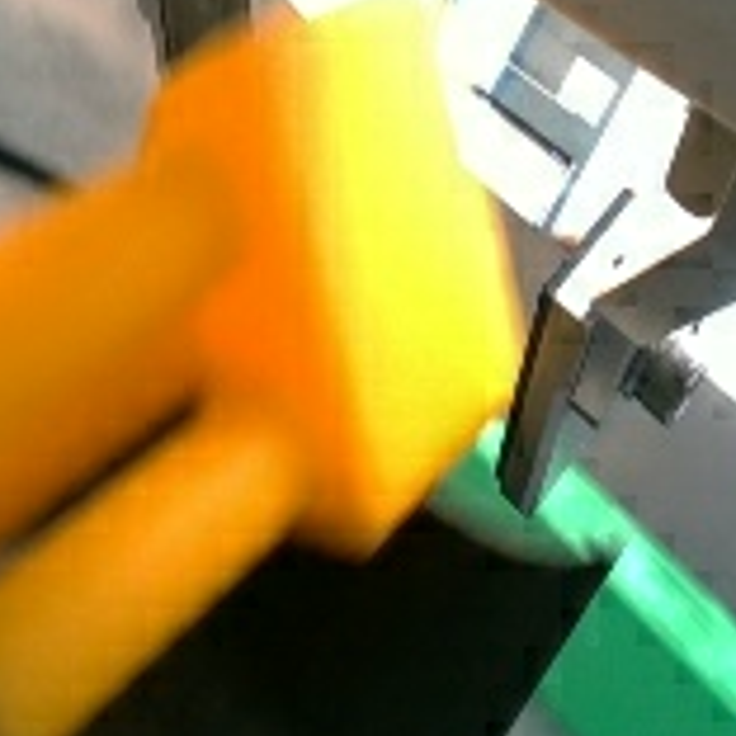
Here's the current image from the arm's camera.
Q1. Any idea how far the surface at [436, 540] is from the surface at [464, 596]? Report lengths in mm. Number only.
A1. 10

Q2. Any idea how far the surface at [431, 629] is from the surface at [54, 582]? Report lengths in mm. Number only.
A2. 78

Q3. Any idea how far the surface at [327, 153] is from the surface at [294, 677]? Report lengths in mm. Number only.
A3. 88

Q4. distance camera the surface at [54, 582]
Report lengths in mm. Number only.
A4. 92

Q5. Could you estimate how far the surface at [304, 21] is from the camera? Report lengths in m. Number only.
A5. 0.109

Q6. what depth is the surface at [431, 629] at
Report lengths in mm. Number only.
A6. 146

